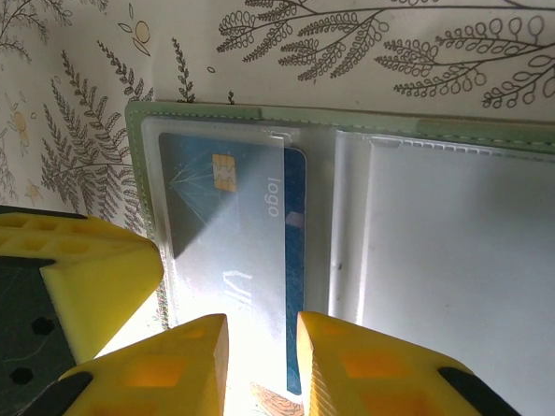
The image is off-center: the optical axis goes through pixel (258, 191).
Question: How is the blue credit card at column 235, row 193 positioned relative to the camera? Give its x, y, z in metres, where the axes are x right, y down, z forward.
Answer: (-0.007, 0.001, 0.109)

